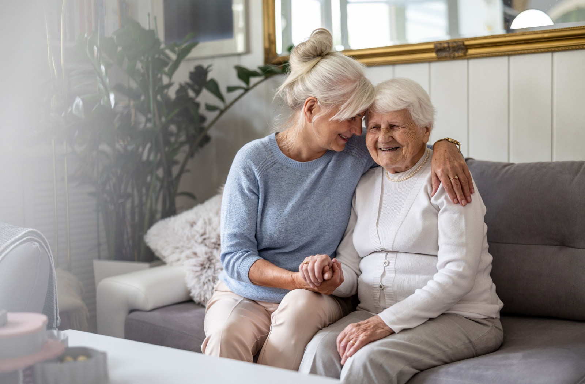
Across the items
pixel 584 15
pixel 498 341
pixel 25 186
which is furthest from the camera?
pixel 25 186

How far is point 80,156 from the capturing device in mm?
2219

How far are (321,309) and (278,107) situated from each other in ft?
4.14

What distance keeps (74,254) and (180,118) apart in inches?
30.4

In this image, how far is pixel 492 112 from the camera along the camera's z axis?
2008mm

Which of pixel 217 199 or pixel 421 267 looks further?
pixel 217 199

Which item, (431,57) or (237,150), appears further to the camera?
(237,150)

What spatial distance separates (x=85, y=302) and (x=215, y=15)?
1483mm

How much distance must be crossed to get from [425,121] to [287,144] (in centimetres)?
43

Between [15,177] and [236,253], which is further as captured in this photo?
[15,177]

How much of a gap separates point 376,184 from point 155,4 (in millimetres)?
1632

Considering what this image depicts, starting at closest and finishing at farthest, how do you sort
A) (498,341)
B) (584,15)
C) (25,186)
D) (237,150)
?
(498,341) → (584,15) → (25,186) → (237,150)

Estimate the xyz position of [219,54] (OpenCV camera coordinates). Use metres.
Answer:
(-0.36, -0.68, 2.64)

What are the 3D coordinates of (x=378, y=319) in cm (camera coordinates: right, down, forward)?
(21, 32, 133)

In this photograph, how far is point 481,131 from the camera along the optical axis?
2041 millimetres

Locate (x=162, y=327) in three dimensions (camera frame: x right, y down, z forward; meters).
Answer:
(-0.42, 0.44, 1.72)

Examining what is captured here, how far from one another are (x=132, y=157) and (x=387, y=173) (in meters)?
1.21

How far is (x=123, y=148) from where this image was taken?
228cm

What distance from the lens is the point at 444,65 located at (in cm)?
207

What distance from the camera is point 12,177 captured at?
205 cm

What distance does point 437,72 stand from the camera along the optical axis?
6.87 feet

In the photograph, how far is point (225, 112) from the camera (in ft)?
8.85

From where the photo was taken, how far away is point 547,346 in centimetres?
133
